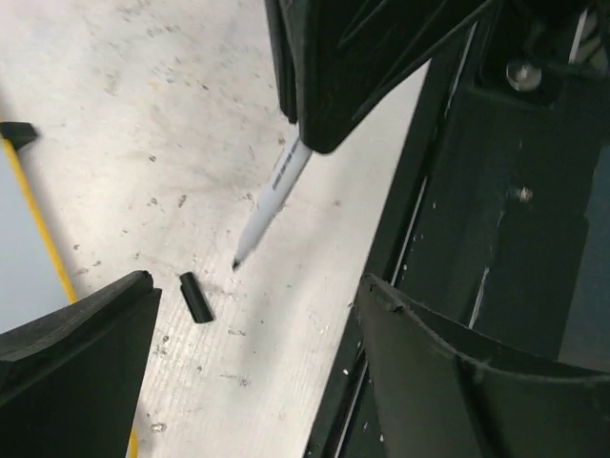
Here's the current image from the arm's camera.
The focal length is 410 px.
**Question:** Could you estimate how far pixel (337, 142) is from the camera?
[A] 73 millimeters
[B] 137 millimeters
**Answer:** B

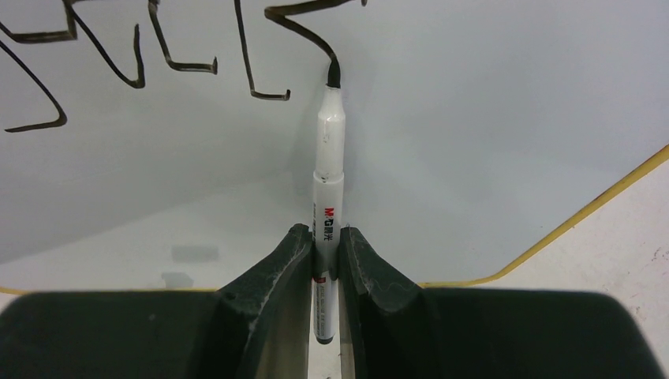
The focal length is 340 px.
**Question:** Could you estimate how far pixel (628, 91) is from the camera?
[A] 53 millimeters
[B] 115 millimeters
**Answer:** B

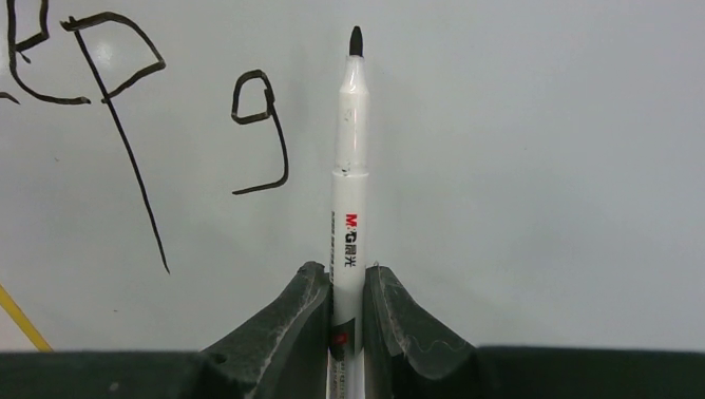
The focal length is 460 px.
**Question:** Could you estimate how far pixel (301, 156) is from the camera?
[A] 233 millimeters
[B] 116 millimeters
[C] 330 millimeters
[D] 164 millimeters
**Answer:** D

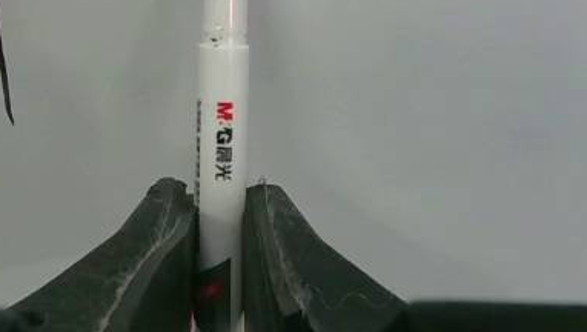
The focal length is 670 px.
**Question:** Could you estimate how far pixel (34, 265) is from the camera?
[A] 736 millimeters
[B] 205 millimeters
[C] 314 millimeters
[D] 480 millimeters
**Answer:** B

